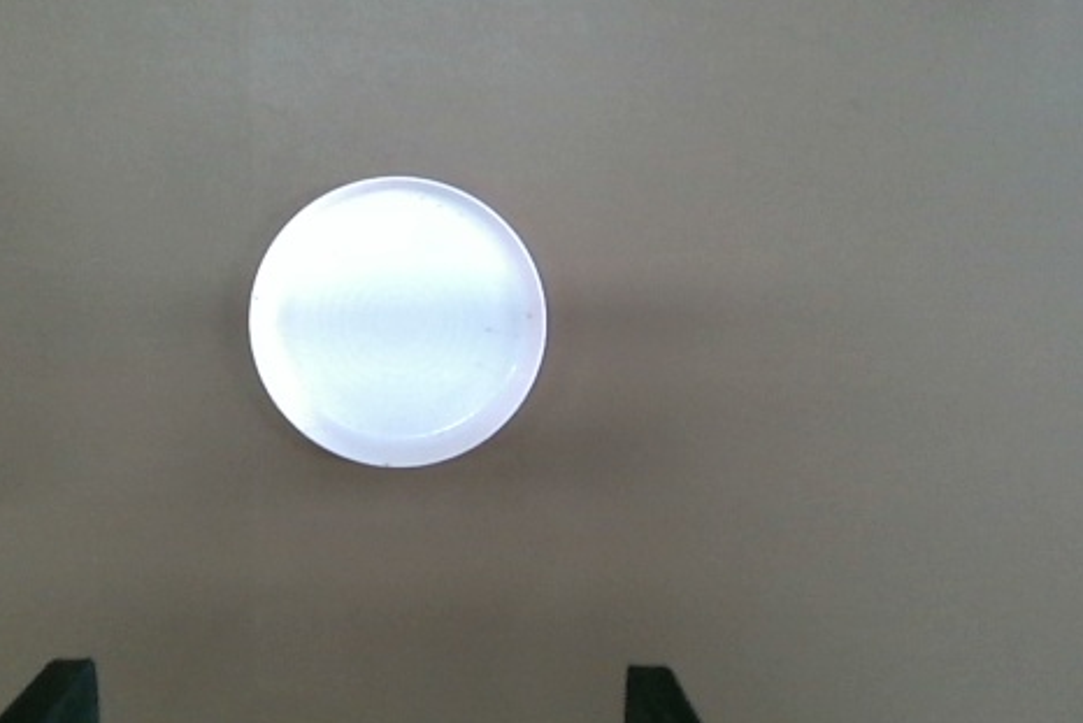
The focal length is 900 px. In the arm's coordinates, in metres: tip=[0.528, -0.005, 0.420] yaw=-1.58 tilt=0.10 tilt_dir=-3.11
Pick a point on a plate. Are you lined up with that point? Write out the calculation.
Plate: pixel (396, 298)
Spot straight below the gripper: (405, 313)
Gap right in the image ≈ -0.005 m
Gap up in the image ≈ 0.009 m
Image right, in the arm's axes = (cos(yaw), sin(yaw)) = (cos(-1.58), sin(-1.58)) = (-0.009, -1.000)
Image up, in the arm's axes = (-sin(yaw), cos(yaw)) = (1.000, -0.009)
Move = gap right * image right + gap up * image up = -0.005 * (-0.009, -1.000) + 0.009 * (1.000, -0.009) = (0.009, 0.005) m
Goal = tip + move = (0.528, -0.005) + (0.009, 0.005) = (0.537, 0.000) m
Length of the move = sqrt(0.009^2 + 0.005^2) = 0.010 m
Lined up (within 0.02 m)? 0.010 < 0.02, so yes
